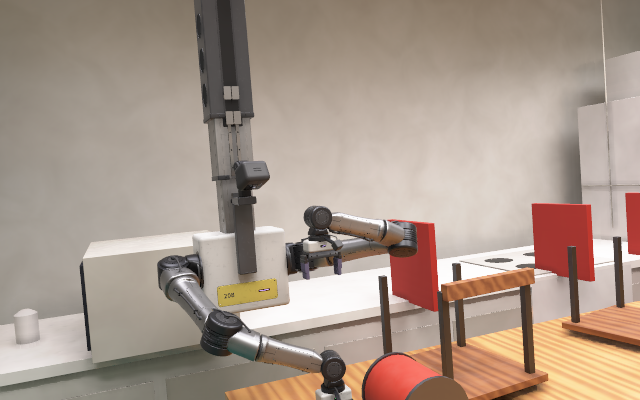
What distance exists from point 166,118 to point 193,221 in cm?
68.8

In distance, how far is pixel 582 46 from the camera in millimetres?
4648

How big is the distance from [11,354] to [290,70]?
2.393m

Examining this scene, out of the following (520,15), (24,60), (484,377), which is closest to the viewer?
(484,377)

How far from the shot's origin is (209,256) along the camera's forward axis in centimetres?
173.9

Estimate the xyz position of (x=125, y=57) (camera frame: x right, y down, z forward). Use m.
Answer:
(-1.218, -0.892, 3.259)

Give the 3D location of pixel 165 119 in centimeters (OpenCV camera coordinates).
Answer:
(-99.5, -51.8, 335.2)

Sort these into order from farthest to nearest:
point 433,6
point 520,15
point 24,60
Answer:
point 520,15, point 433,6, point 24,60

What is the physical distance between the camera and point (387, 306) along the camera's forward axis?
1.889m

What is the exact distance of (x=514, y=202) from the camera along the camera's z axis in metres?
4.390

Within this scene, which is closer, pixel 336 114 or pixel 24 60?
pixel 24 60

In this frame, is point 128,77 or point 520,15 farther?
point 520,15

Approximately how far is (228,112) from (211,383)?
1.278 m

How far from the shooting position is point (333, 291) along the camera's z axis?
119.01 inches

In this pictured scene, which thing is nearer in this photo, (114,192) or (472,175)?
(114,192)

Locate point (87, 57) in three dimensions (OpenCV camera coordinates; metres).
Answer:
(-1.421, -0.871, 3.180)

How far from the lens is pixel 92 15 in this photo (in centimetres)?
318.8

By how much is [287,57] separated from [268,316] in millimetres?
1906

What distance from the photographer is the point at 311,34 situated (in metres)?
3.709

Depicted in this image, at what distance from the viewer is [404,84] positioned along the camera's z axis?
3990 millimetres

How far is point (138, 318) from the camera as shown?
2.112m

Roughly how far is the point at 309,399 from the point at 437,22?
3.252 m

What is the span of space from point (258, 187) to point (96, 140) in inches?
76.94
